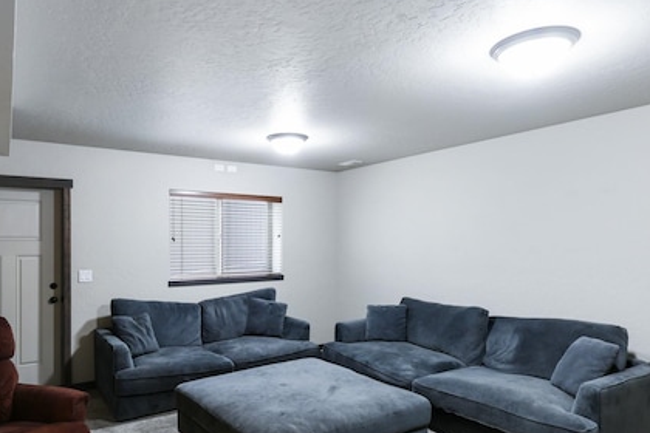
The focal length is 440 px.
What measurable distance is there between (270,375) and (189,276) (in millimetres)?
2126

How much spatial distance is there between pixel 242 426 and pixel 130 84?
220 cm

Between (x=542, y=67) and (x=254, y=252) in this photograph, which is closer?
(x=542, y=67)

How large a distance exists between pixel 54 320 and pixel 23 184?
53.4 inches

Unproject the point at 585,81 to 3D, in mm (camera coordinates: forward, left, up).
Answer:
(2994, -1587, 819)

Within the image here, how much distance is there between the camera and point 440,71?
2.76m

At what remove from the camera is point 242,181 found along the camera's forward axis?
5.46m

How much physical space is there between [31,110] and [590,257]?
4495mm

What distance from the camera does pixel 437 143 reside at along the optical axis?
4725mm

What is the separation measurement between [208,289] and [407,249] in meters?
2.40

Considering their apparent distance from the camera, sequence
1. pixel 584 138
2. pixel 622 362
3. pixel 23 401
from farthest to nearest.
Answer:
1. pixel 584 138
2. pixel 622 362
3. pixel 23 401

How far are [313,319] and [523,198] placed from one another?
306 centimetres

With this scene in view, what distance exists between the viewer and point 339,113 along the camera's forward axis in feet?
11.6

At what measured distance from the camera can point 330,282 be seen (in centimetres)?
626

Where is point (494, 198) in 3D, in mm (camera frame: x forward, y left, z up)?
(4525, -1617, 155)

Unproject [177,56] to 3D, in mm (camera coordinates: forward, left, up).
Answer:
(2389, 799, 852)

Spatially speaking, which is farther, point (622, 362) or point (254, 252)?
point (254, 252)

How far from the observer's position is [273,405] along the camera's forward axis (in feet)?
8.93

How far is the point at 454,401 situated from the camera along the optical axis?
3321 mm

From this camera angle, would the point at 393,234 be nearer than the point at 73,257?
No

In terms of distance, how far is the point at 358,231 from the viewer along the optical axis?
6.01 metres

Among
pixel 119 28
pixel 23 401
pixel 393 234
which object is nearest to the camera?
pixel 119 28

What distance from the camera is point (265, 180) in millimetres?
5665
